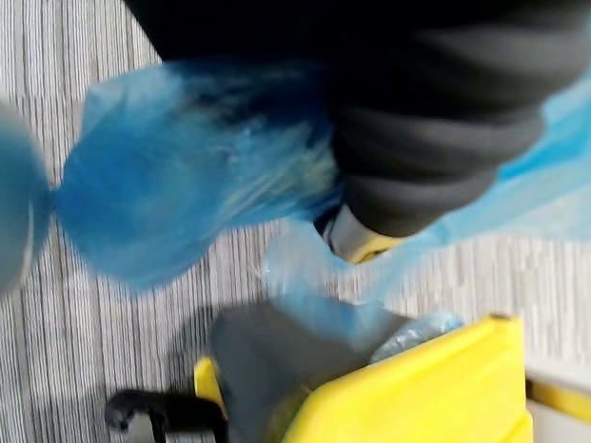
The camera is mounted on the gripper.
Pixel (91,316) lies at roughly 47.0cm from the camera.
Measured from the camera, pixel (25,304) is 43.7cm away.
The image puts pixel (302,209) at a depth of 11.6cm.
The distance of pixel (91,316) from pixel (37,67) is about 39.4cm.
